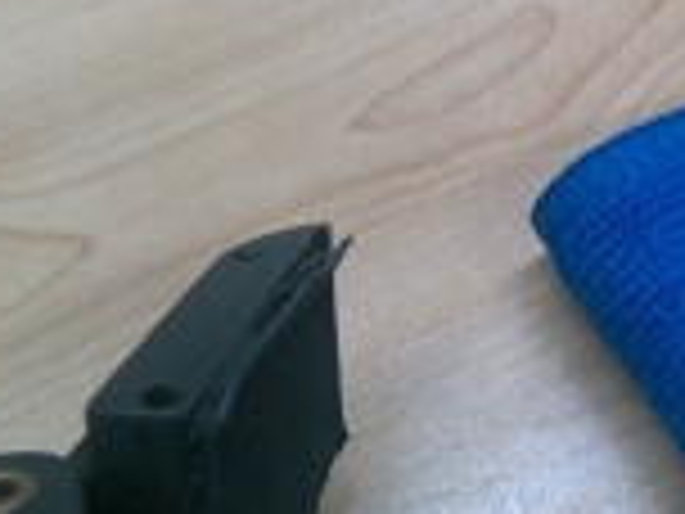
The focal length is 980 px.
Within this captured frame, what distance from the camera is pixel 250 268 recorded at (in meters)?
0.090

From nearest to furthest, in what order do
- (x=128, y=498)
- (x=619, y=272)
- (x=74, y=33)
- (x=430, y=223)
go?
(x=128, y=498) < (x=619, y=272) < (x=430, y=223) < (x=74, y=33)

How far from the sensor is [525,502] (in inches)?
4.45

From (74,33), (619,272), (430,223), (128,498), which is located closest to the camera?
(128,498)

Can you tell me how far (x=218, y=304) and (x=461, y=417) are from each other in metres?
0.046

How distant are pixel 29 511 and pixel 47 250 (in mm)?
72

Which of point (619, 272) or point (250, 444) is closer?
point (250, 444)

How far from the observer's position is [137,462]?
0.069 metres

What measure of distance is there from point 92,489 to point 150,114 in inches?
3.21

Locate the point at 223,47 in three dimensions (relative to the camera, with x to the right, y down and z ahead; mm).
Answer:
(-17, -31, 148)

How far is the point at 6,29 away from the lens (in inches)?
6.02

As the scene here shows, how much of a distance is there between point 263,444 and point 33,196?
0.073 m

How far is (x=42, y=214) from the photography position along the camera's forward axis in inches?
5.42

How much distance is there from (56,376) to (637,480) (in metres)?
0.071

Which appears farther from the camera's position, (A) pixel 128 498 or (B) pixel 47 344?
(B) pixel 47 344

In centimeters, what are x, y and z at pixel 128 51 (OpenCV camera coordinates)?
(-3.0, -3.0, 14.9)

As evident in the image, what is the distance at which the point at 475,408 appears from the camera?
0.119 metres

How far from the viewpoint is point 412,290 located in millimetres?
127

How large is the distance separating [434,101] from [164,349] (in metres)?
0.075

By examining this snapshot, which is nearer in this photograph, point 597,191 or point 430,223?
point 597,191

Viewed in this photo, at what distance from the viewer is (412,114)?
0.458 feet

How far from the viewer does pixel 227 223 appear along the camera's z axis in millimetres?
134

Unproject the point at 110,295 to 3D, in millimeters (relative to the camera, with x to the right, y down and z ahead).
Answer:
(-28, 5, 131)
